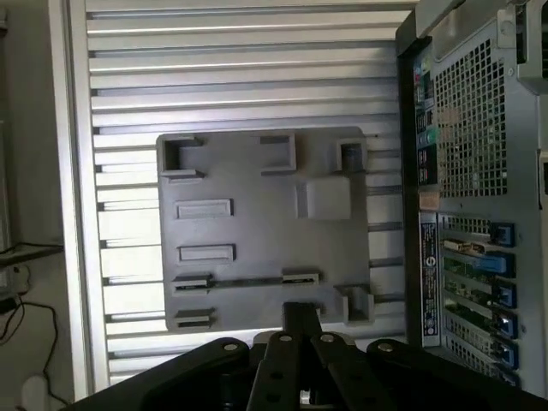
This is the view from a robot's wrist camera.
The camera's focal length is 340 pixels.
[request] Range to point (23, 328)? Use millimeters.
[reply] Somewhere near 1164mm.
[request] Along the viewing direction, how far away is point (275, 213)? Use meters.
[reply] Maybe 0.352m.
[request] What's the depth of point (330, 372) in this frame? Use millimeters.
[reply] Roughly 86mm.
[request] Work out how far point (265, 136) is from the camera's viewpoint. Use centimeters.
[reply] Maybe 32.2cm.
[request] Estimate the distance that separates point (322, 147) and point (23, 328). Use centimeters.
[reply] I get 131.9cm.
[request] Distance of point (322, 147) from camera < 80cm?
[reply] Yes
